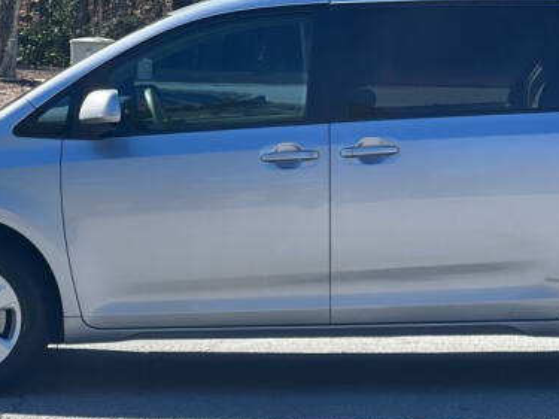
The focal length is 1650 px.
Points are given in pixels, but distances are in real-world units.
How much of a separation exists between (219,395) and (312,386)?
18.5 inches

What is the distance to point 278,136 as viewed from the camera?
7.56 meters

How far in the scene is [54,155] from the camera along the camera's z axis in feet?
25.0

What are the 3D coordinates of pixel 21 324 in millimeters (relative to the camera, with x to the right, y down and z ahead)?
(-1175, 525, 7636)

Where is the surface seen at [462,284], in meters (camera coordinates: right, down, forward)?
(0.84, 0.34, 7.56)

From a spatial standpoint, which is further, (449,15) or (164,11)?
(164,11)

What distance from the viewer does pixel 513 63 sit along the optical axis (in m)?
7.67

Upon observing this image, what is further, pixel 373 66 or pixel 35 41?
pixel 35 41

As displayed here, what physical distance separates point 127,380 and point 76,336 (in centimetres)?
58

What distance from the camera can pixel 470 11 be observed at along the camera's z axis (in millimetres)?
7734

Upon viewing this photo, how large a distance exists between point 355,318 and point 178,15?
5.50ft

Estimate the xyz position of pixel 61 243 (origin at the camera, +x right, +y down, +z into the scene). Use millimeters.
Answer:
(-990, 157, 7608)

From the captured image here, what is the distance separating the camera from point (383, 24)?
25.3 ft

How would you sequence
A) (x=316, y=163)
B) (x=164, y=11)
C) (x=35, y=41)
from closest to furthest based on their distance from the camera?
(x=316, y=163) → (x=35, y=41) → (x=164, y=11)

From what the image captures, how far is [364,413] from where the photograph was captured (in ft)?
24.0

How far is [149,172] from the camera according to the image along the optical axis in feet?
24.9

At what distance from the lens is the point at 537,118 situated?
758 cm

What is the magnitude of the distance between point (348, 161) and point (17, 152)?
152 centimetres

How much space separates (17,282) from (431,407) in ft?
6.46

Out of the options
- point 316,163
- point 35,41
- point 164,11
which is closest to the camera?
point 316,163

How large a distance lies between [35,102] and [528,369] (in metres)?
2.79

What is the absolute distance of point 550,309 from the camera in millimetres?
7578
